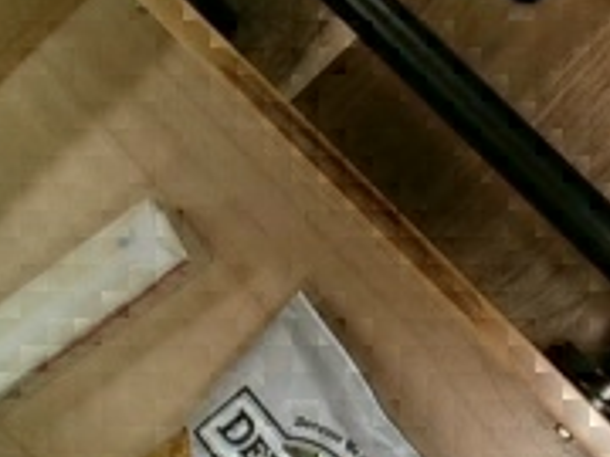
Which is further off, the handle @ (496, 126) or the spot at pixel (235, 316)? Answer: The spot at pixel (235, 316) sits farther back.
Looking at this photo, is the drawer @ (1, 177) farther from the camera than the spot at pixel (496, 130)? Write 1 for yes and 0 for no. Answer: 1
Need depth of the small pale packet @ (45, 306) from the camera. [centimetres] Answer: Looks like 43.7 centimetres.
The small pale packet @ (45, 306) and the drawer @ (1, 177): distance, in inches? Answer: ~3.1 inches
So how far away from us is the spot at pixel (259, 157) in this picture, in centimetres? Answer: Around 45.9 centimetres.
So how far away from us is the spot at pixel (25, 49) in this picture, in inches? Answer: Estimated at 19.1 inches.
